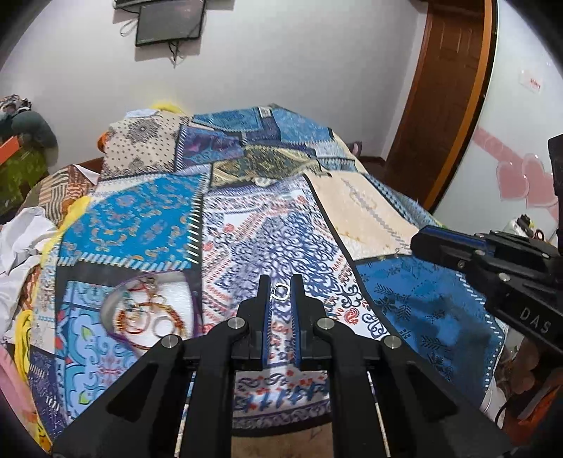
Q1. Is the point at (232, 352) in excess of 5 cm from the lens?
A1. yep

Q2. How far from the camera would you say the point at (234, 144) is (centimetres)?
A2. approximately 61.0 cm

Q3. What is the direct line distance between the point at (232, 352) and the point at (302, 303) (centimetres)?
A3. approximately 3.9 cm

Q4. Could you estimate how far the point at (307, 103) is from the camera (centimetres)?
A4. approximately 145.2 cm

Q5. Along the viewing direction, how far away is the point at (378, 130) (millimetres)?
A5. approximately 1874 mm

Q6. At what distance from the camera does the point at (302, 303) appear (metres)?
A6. approximately 0.094 m

